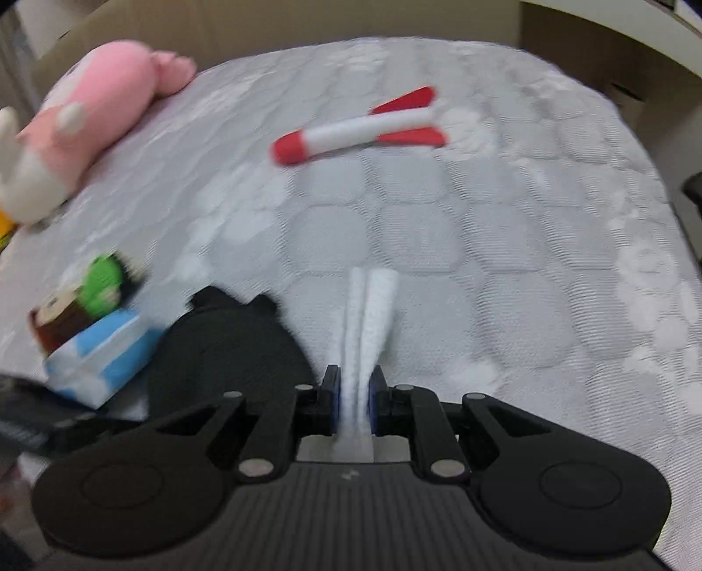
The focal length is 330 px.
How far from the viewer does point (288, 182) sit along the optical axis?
29.6cm

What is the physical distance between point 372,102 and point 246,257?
26.5cm

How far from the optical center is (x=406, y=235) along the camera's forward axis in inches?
9.70

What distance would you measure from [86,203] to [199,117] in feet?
0.741

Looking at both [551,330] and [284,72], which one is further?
[284,72]

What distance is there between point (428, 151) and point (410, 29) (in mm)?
494

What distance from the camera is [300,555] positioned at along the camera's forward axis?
36 millimetres

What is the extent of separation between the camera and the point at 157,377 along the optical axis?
0.169 m

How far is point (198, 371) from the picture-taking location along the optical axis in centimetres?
16.4

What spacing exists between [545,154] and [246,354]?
13.04 inches

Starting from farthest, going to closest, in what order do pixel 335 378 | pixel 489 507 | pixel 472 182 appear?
pixel 472 182, pixel 335 378, pixel 489 507

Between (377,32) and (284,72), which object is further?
(377,32)

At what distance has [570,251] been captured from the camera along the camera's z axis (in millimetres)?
219

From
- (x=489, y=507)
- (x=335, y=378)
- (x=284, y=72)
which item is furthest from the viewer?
(x=284, y=72)

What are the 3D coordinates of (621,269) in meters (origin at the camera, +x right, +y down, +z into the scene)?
(0.223, -0.024, 0.202)

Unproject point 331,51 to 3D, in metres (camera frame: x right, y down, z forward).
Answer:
(-0.041, -0.475, 0.498)

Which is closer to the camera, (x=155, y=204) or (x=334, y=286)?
(x=334, y=286)

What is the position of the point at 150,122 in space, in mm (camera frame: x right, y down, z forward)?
(-381, -330, 462)

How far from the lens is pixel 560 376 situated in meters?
0.176

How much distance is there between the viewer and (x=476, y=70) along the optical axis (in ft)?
1.305

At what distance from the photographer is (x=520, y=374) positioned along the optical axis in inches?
7.18

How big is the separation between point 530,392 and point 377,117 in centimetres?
27.4

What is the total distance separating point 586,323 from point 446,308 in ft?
0.350
